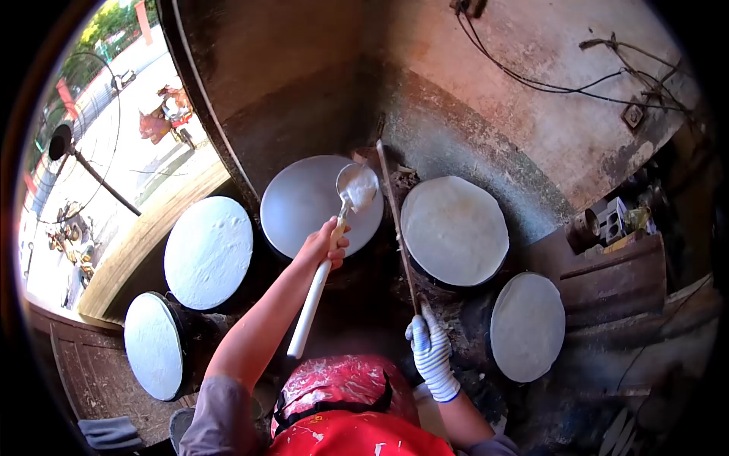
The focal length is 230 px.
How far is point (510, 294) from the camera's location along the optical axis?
620 millimetres

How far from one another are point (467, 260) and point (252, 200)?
45.33 inches

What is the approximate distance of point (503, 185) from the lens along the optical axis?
2.579 ft

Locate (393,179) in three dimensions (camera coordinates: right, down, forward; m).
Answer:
(0.099, -0.279, 1.137)

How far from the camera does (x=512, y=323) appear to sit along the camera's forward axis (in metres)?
0.581

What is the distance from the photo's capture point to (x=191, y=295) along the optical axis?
53.4cm

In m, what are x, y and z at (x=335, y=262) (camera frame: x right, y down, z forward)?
(-0.065, 0.046, 0.388)

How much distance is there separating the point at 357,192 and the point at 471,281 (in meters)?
0.403

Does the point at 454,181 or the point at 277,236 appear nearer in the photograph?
the point at 277,236

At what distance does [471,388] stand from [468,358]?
122 mm

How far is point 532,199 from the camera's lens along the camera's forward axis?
71.6 centimetres

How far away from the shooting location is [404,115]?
36.93 inches

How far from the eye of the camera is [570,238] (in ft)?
5.656

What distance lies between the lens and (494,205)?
0.727 m

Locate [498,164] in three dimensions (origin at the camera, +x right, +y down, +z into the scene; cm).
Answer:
(46.2, -26.4, 74.6)

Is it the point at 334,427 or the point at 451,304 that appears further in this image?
the point at 451,304

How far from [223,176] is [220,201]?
0.537 meters

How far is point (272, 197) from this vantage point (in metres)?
0.664

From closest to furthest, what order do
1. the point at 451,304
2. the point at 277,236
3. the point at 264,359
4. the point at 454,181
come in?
the point at 264,359, the point at 277,236, the point at 454,181, the point at 451,304

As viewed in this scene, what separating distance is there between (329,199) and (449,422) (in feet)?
2.061

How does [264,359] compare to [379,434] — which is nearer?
[379,434]

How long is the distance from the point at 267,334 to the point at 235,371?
0.078m

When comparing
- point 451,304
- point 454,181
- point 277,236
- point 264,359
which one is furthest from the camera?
point 451,304
